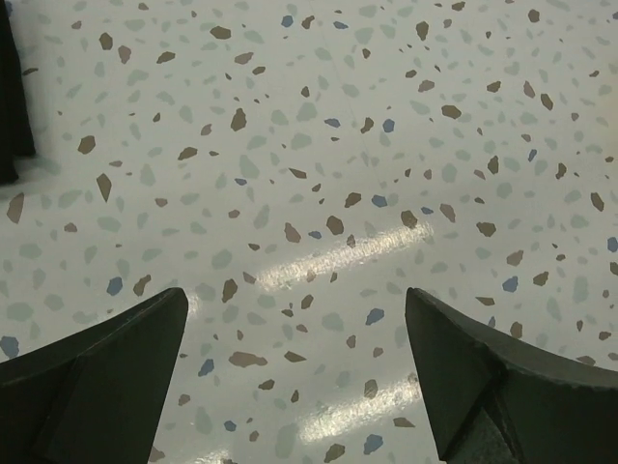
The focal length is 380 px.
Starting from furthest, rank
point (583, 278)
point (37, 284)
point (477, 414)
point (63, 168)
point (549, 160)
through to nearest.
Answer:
1. point (549, 160)
2. point (583, 278)
3. point (63, 168)
4. point (37, 284)
5. point (477, 414)

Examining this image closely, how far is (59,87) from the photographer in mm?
353

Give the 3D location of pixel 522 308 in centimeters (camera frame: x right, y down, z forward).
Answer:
(19.3, 6.8, 34.6)

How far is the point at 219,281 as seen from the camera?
1.066 ft

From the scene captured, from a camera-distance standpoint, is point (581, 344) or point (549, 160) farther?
point (549, 160)

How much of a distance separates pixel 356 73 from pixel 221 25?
0.149 metres

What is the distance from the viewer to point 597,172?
0.390 metres

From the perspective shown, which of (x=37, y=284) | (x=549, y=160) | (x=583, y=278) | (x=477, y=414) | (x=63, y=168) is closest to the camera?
(x=477, y=414)

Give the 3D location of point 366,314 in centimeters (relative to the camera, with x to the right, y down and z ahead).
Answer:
(4.5, 7.0, 33.1)

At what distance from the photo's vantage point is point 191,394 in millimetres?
301

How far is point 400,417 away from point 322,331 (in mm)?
96

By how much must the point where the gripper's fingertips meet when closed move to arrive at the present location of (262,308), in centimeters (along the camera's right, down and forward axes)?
(-3.7, 3.9, 17.5)

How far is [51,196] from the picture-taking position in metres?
0.327

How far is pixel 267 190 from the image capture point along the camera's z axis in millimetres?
349

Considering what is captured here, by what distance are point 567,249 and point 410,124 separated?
197 millimetres

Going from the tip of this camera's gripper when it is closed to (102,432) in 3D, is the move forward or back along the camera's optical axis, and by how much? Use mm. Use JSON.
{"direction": "back", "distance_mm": 60}

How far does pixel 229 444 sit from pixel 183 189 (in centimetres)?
21.7

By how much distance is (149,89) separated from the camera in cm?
36.1

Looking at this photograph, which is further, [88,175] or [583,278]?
[583,278]

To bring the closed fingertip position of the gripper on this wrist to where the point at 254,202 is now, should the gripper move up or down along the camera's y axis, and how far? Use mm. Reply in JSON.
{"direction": "up", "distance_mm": 54}

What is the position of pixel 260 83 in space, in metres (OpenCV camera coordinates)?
(-0.055, -0.151, 0.375)

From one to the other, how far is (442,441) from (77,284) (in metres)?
0.314

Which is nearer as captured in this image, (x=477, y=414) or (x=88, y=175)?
(x=477, y=414)

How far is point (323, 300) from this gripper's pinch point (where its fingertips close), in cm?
18.5

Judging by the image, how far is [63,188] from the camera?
1.083ft

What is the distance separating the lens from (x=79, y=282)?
313mm

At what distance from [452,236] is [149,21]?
1.219ft
